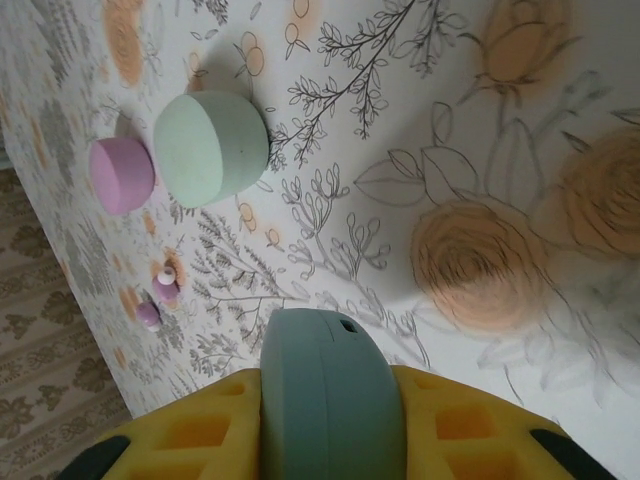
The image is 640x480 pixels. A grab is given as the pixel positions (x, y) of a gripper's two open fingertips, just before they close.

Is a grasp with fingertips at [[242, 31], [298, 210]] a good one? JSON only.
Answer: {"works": false, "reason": "slips"}

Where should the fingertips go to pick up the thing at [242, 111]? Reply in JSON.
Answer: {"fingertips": [[199, 71], [248, 219]]}

